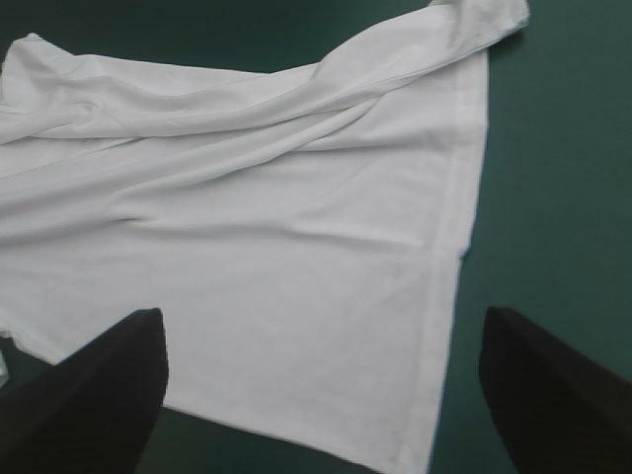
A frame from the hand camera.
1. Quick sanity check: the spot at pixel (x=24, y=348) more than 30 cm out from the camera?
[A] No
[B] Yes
B
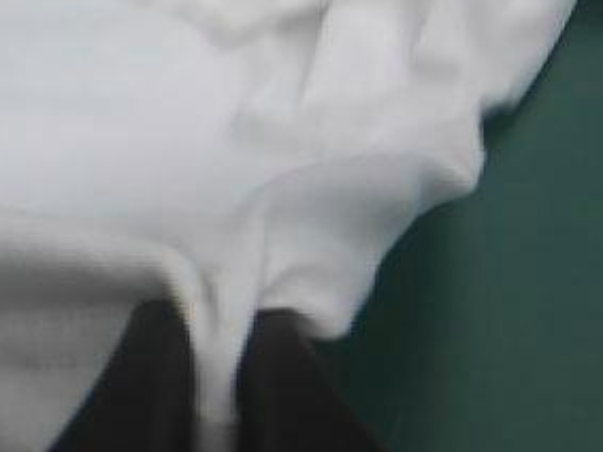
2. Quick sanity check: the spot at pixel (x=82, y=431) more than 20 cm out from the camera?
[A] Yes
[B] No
B
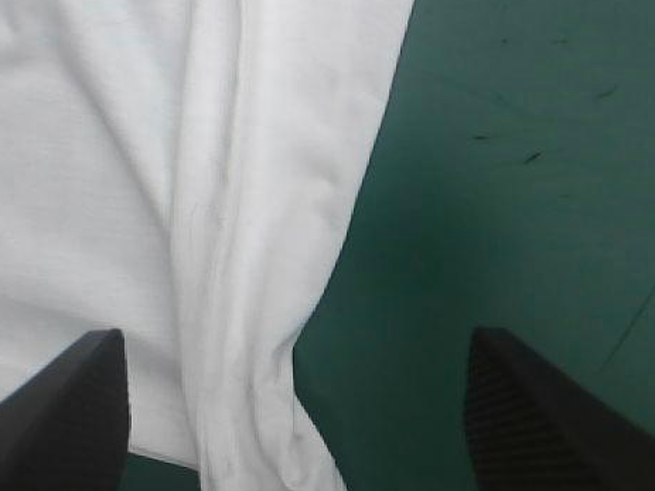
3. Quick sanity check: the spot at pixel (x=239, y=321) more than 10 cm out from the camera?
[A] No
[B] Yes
B
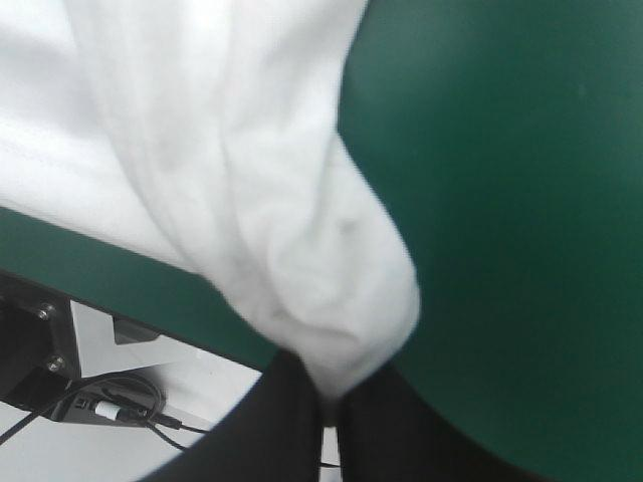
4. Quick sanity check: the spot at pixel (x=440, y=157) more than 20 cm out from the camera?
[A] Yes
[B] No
B
